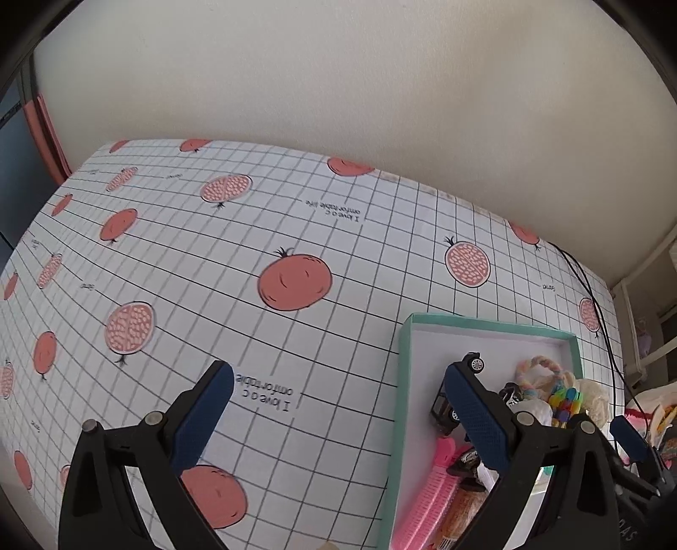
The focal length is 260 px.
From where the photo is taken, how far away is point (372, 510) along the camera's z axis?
0.495ft

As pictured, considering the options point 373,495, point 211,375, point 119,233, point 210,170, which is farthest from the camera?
point 210,170

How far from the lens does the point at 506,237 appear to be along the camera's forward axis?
1.030 feet

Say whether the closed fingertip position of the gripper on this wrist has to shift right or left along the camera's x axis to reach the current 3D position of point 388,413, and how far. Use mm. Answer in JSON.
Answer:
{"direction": "right", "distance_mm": 42}

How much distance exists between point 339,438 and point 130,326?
22.9 cm

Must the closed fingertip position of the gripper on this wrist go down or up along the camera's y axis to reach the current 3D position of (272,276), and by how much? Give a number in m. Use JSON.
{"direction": "up", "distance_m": 0.050}

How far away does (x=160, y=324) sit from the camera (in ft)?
0.690

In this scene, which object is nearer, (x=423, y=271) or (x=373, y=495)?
(x=373, y=495)

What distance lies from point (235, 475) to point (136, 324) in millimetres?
175

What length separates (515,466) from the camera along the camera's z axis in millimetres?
44

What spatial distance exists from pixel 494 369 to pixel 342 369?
0.150 m

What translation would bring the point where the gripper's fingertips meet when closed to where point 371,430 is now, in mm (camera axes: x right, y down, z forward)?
(27, 76, 56)

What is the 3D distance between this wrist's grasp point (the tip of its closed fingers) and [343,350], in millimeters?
89

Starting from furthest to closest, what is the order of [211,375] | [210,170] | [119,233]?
[210,170]
[119,233]
[211,375]

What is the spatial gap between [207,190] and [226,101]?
0.229 metres

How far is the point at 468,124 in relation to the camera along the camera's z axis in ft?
0.946

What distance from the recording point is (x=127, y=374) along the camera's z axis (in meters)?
0.180

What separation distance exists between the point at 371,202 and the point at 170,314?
10.50 inches

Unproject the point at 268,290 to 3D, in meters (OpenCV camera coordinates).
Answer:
(-0.065, -0.001, 0.240)

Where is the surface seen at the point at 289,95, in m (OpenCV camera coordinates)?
(-0.080, -0.323, 0.334)

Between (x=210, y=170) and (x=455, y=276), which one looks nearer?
(x=455, y=276)

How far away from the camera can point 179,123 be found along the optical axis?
412 millimetres

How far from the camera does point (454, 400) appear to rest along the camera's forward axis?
3.82 inches

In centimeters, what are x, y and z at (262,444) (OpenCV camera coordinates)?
(-5.9, 12.0, 17.2)

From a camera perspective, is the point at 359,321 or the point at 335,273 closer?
the point at 359,321

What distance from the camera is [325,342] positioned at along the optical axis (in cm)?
22.0

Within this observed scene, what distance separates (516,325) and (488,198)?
26.5cm
